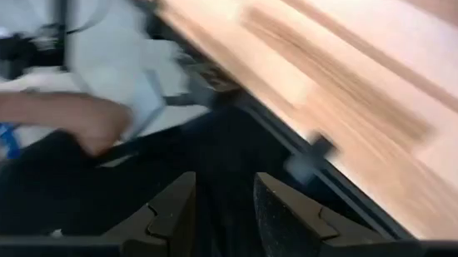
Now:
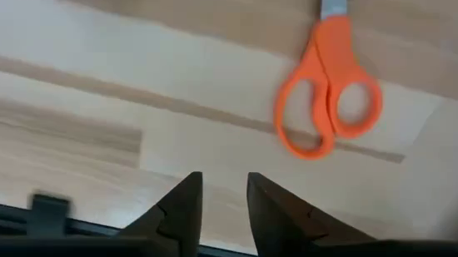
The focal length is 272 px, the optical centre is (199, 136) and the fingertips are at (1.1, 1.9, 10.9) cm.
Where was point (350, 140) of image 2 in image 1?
out of view
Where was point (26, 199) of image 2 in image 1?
[308, 132]
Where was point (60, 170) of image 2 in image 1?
[345, 124]
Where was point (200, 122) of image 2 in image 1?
out of view
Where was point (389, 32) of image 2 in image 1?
out of view
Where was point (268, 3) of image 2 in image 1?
out of view
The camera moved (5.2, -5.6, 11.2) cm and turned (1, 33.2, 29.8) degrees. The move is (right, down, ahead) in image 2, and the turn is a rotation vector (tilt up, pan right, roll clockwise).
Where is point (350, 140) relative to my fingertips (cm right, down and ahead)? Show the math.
In image 1: out of view, so can't triangulate
Depth ≈ 16.0 cm
Right of the camera = (x − centre x) × depth / focal length = (350 − 199) × 16.0 / 272 = 8.9 cm
Down from the camera = (y − centre y) × depth / focal length = (140 − 136) × 16.0 / 272 = 0.2 cm
Offset = (right, down, depth) − fingertips = (8.9, 0.2, 16.0) − (1.1, 1.9, 10.9) = (7.8, -1.7, 5.1) cm
Would the fingertips close on that exact spot? no
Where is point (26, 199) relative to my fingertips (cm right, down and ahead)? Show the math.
In image 1: (308, 132)
Lens distortion: small
With the camera's turn undone = (308, 132) rotated by (-1, -33.2, -29.8) degrees = (137, 126)
Shift in x = 137 − 26 = 111 px
Pixels from centre = 137 − 199 = -62 px
Depth = (focal length × move right − pixels from centre × move ahead) / shift = (272 × 5.2 − (-62) × 11.2) / 111 = (1414.4 − (-694.4)) / 111 = 2108.8 / 111 = 19.0 cm
Right of the camera ≈ -12.3 cm
Down from the camera ≈ 4.4 cm
Offset = (right, down, depth) − fingertips = (-12.3, 4.4, 19.0) − (1.1, 1.9, 10.9) = (-13.4, 2.5, 8.1) cm
Would the fingertips close on that exact spot? no
